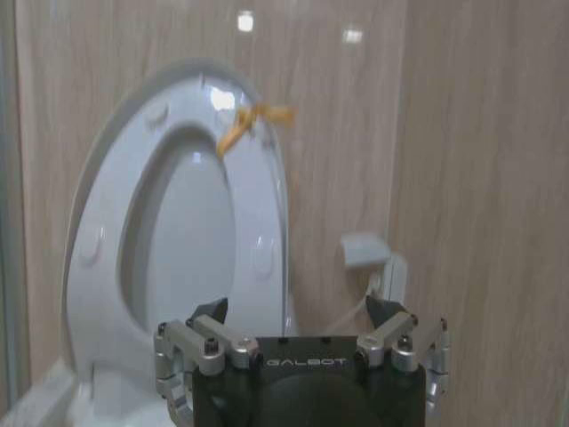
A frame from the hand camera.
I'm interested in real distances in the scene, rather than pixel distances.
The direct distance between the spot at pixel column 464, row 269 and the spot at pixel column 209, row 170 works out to 18.8 inches.
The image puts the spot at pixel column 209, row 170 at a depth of 22.1 inches.
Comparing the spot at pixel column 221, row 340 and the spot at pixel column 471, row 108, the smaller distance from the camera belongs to the spot at pixel column 221, row 340.
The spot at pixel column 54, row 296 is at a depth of 32.8 inches.
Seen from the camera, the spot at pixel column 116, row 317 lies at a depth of 19.2 inches.
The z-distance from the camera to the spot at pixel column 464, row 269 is 19.0 inches.
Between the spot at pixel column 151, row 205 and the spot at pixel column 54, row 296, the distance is 21.5 inches.
